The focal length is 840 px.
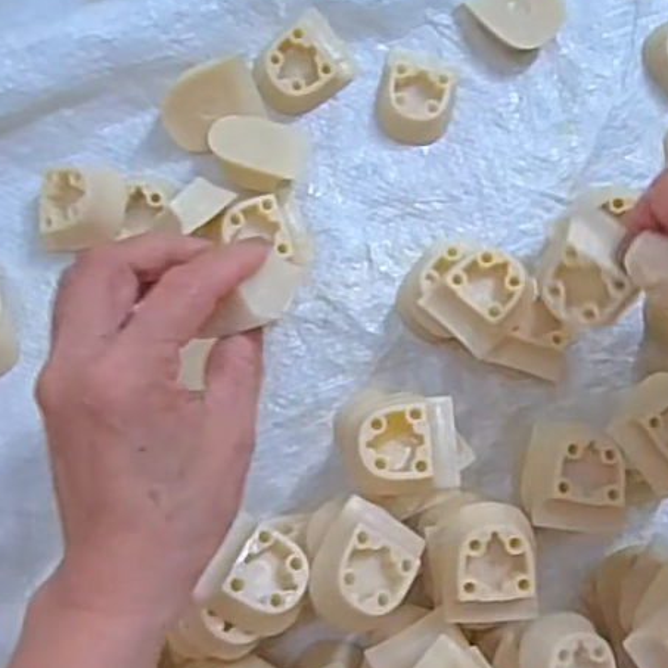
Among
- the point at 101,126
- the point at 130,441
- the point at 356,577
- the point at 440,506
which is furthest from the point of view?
the point at 101,126

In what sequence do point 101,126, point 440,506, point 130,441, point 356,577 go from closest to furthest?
point 130,441 < point 356,577 < point 440,506 < point 101,126

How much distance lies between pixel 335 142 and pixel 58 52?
0.134 metres

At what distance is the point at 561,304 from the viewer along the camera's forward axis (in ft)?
1.059

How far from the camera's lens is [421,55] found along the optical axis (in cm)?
43.0

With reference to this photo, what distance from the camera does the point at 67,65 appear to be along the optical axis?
39.9 centimetres

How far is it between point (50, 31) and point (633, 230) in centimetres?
27.4

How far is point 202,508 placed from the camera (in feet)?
0.888

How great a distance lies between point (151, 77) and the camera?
41.3cm

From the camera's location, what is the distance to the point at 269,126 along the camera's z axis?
419mm

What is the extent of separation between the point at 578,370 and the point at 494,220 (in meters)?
0.086

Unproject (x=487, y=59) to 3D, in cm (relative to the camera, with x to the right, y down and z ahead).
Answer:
(8.0, -14.2, 43.0)

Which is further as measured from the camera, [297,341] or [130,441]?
[297,341]

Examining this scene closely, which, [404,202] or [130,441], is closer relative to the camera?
[130,441]

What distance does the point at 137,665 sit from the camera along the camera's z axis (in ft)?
0.854

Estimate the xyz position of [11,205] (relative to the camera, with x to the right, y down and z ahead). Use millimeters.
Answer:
(-155, -62, 418)

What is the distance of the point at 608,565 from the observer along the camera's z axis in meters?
0.387

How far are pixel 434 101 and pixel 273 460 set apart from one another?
191 mm

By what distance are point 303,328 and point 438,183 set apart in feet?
0.330

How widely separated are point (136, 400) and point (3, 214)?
206 mm

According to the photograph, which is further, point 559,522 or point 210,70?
point 210,70

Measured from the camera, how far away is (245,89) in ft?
1.339

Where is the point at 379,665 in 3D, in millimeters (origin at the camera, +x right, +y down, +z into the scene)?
(19, 137, 349)
